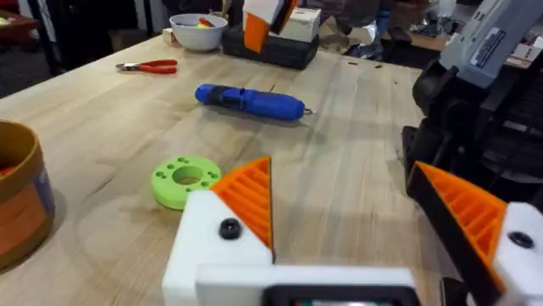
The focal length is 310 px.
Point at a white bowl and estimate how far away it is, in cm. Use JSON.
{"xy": [197, 30], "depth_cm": 77.6}
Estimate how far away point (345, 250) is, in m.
0.348
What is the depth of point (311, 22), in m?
0.758
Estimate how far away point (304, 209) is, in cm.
39.4
